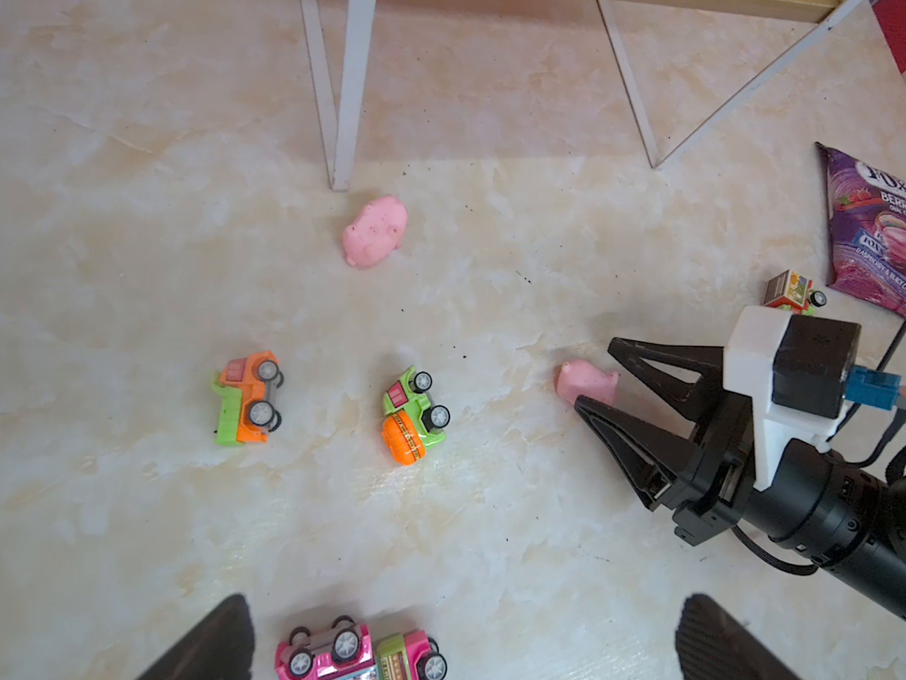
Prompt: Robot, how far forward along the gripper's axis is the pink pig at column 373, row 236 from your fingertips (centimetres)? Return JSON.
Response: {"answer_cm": 24.0}

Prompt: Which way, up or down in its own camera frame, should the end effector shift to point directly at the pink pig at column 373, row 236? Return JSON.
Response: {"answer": "up"}

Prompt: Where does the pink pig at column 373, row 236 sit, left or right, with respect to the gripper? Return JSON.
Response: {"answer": "left"}

